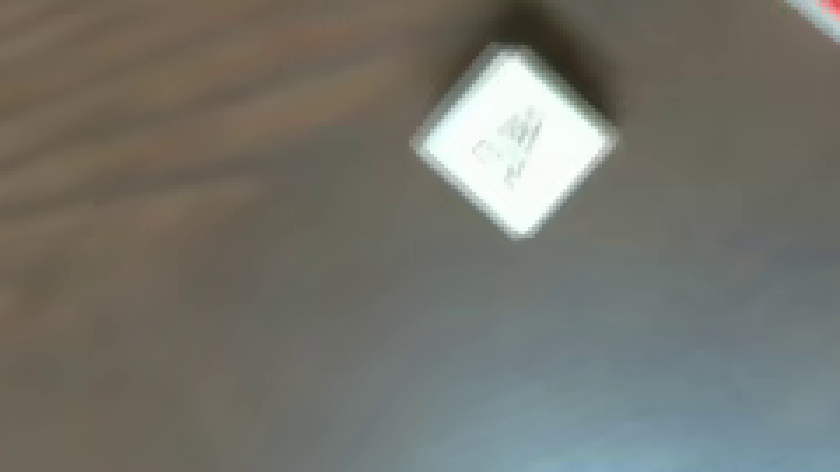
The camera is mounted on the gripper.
[INFO] the white block grasp width (mm): 34
